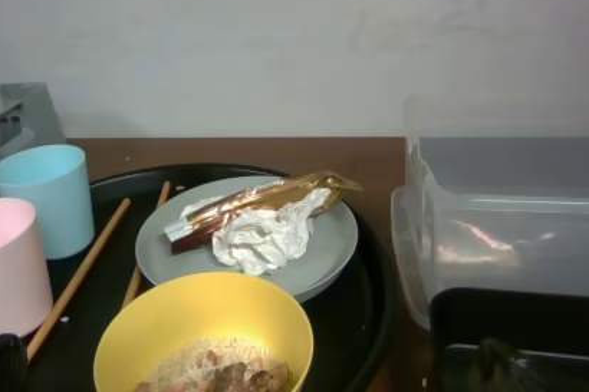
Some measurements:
Do I correct left or right to get aligned with the pale grey plate at (305,276)?
right

How far forward must the end effector still travel before its fingertips come level with the light blue cup at (59,178)? Give it in mm. Number only.
275

How much farther forward along the gripper's axis is the pink-white cup at (12,289) than the fingertips? Give it in mm. Number only.
185

Robot, how far forward along the gripper's pointing direction is the gold-brown wrapper at (187,233) from your fingertips? Give it in mm. Number only.
272

Please say if the yellow bowl at (219,305) is on the left or right of the tool.
left

Side offset from my fingertips to the gold-brown wrapper at (187,233)? Give it in mm. Number only. Use signs: + is right.
-51

Give me the side offset to the light blue cup at (59,178), measured from the fingertips. Give it in mm. Number only. Use signs: + is right.
-153

Camera view: the pink-white cup at (12,289) left or right of the gripper?
left

